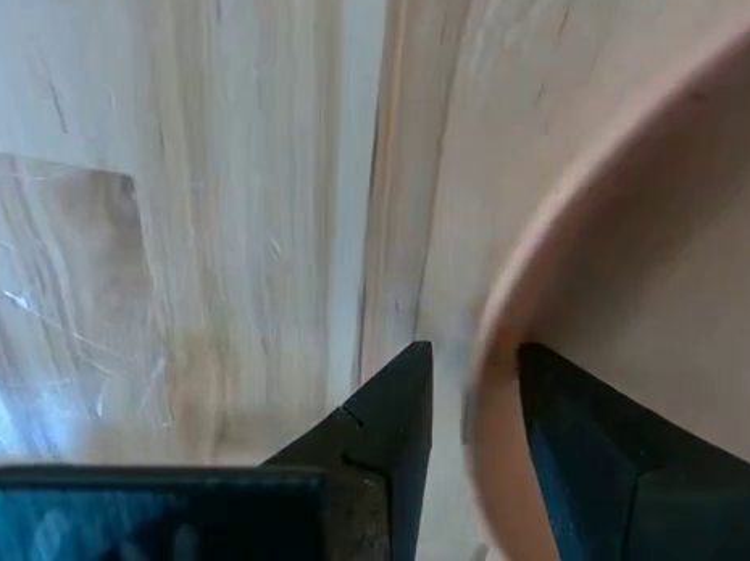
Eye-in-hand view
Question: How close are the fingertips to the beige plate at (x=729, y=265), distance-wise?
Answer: 0.053m

